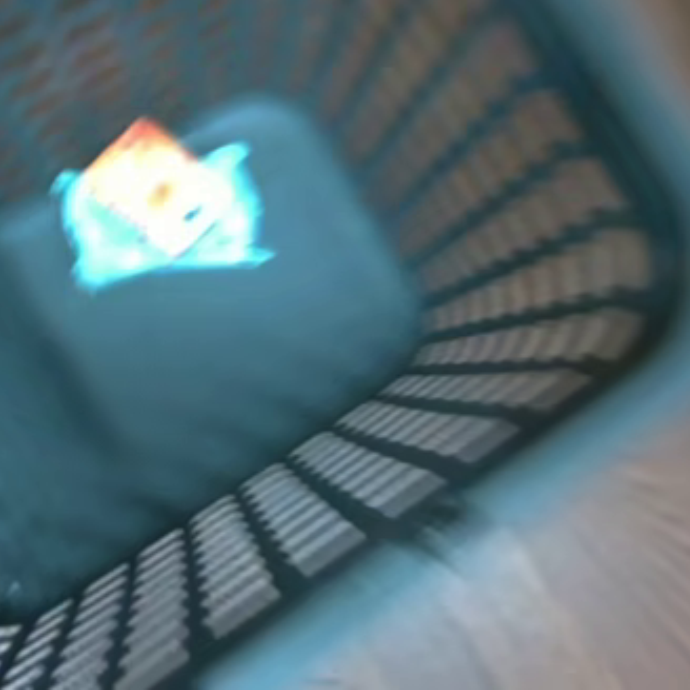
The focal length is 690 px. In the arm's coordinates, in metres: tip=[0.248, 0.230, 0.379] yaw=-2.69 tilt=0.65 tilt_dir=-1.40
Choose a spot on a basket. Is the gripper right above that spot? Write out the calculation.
Basket: pixel (213, 438)
Going straight down, the gripper lands at: (216, 453)
Gap right in the picture: about -0.003 m
Gap up in the picture: about 0.010 m
Picture right, in the arm's axes = (cos(yaw), sin(yaw)) = (cos(-2.69), sin(-2.69)) = (-0.900, -0.436)
Picture up, in the arm's axes = (-sin(yaw), cos(yaw)) = (0.436, -0.900)
Move = gap right * picture right + gap up * picture up = -0.003 * (-0.900, -0.436) + 0.010 * (0.436, -0.900) = (0.007, -0.008) m
New position = tip + move = (0.248, 0.230) + (0.007, -0.008) = (0.255, 0.222) m
Distance to move = sqrt(0.007^2 + (-0.008)^2) = 0.011 m
Lined up (within 0.02 m)? 0.011 < 0.02, so yes
